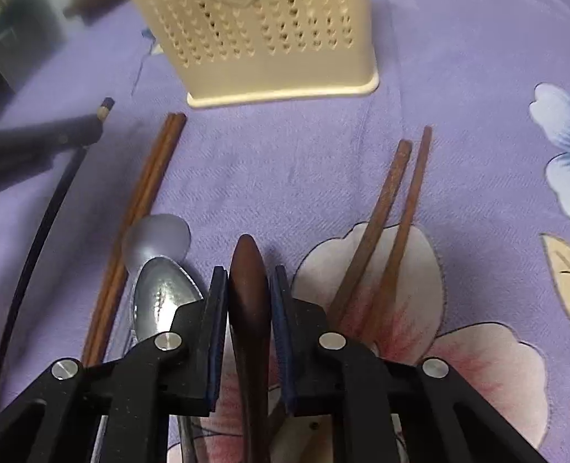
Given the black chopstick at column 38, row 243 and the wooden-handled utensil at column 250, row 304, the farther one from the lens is the black chopstick.
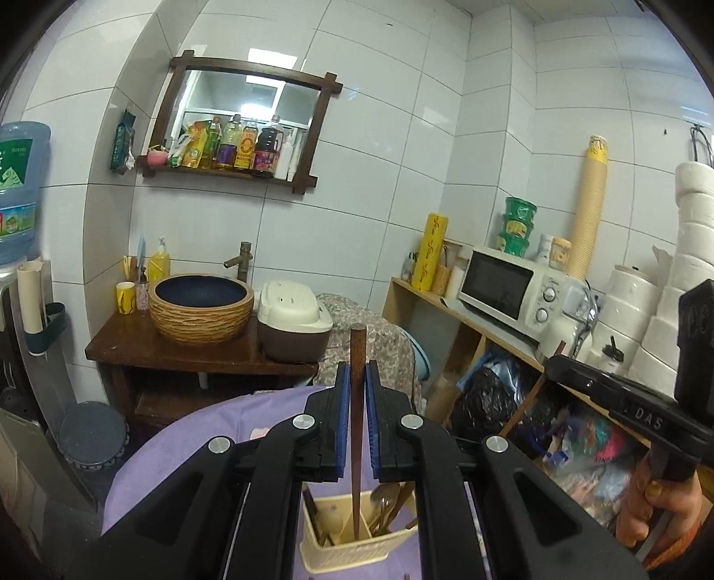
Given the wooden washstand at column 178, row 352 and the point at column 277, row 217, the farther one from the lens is the point at column 277, row 217.
